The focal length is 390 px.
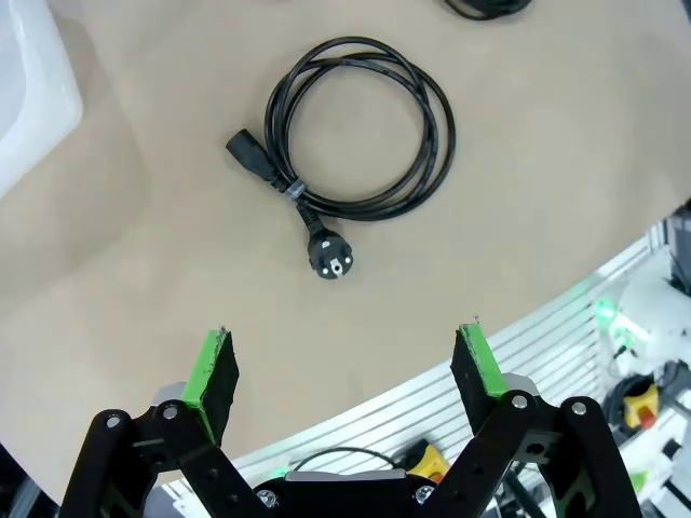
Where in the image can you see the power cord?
[361,130]

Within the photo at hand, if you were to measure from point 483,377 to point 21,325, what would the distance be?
1.445ft

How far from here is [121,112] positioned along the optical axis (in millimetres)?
288

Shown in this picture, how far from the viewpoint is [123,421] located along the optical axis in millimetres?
91

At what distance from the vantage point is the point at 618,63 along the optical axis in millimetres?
348

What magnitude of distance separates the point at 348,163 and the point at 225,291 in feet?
0.52

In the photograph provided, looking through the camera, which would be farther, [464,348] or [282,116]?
[282,116]

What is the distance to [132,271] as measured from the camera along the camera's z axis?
32.5 centimetres

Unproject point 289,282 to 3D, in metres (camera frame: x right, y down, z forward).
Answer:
(-0.049, 0.015, 0.353)

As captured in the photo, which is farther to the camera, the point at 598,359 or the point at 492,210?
the point at 598,359

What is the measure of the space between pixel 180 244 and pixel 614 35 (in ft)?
1.79

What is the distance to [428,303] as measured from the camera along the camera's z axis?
381 millimetres

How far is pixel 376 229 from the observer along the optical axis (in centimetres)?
35.3

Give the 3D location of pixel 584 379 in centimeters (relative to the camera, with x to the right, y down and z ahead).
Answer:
(47.4, 22.5, 65.0)

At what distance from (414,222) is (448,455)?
490 mm

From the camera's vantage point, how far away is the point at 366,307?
1.218 feet

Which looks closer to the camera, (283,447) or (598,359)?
(283,447)

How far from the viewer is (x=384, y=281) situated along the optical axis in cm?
36.7
